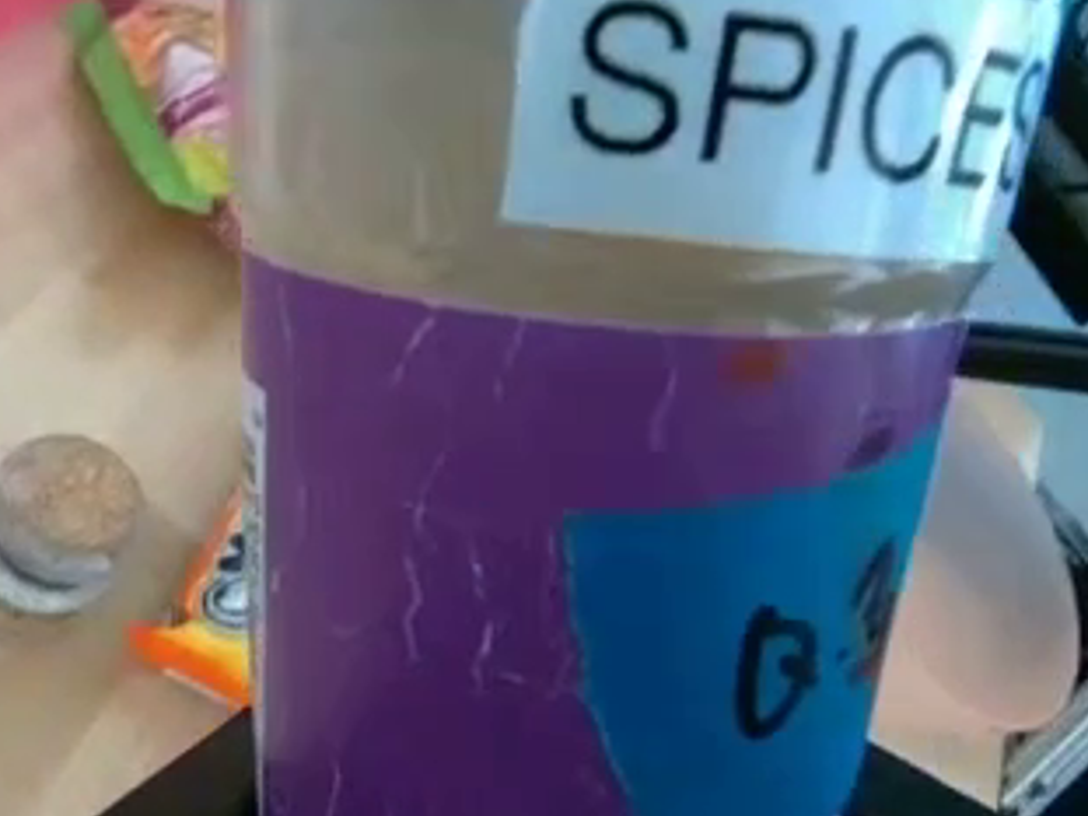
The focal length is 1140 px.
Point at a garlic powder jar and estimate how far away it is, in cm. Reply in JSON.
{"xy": [610, 502], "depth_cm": 6.0}
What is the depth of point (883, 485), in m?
0.064
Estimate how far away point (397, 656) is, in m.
0.066
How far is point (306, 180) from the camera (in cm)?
6.1
